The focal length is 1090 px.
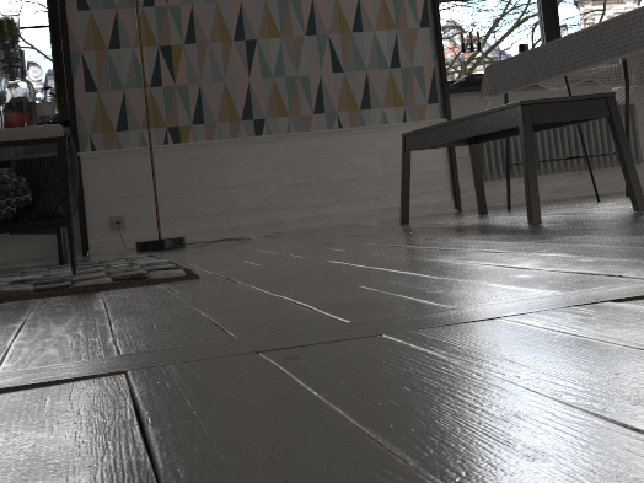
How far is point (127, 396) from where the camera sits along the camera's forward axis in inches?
45.2

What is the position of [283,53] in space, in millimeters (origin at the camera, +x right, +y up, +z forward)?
(-240, 1163, 6665)

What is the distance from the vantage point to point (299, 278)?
2.48 metres

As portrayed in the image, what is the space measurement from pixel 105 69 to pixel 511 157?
2.70 metres

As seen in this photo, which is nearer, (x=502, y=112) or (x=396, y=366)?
(x=396, y=366)

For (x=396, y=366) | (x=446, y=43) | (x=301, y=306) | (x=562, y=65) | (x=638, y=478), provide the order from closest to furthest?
(x=638, y=478) → (x=396, y=366) → (x=301, y=306) → (x=562, y=65) → (x=446, y=43)

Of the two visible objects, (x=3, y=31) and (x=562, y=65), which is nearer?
(x=562, y=65)

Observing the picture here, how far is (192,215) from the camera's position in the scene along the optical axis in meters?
6.56

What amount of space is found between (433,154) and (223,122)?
4.43 feet

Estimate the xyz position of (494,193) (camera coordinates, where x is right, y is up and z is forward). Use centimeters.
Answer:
(116, 32, 728)

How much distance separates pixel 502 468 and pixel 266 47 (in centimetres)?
612

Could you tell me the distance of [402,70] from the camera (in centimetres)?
683

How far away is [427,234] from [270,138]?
8.86 feet

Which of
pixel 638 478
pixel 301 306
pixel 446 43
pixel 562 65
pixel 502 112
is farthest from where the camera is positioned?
pixel 446 43

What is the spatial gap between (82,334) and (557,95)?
6.03m

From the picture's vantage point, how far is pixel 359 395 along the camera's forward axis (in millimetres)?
996

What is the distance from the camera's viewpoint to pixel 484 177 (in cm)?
718

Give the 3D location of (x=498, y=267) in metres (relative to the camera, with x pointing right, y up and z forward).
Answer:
(0.36, -0.05, 2.23)

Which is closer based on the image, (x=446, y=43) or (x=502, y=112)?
(x=502, y=112)

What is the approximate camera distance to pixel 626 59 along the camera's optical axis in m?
5.73

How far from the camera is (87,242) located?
6.41 meters

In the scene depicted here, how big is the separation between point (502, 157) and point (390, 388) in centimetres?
639

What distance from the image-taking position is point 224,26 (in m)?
6.58
